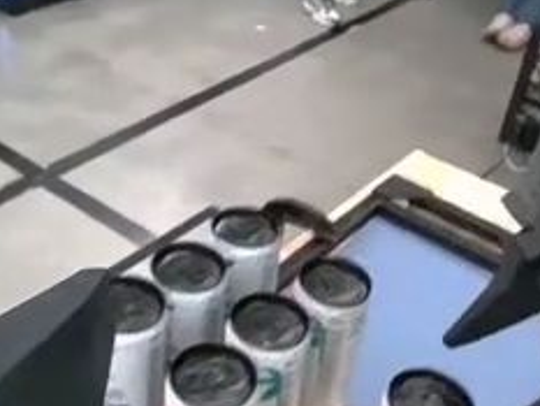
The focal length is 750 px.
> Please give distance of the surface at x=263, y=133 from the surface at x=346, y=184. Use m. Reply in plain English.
The distance is about 0.39 metres.
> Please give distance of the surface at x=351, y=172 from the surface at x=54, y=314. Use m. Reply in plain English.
The distance is about 2.41 metres.
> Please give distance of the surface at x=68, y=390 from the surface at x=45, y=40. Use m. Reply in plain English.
The distance is about 3.25 metres.
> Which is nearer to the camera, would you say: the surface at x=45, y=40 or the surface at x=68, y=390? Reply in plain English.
I'd say the surface at x=68, y=390.
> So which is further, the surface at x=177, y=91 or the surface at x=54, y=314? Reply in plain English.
The surface at x=177, y=91 is the farther one.
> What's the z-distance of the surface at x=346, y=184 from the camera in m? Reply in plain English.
Approximately 2.42 metres.
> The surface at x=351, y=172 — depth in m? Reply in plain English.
I'd say 2.48 metres.
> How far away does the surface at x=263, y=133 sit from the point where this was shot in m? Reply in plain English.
The camera is 2.64 metres from the surface at x=263, y=133.
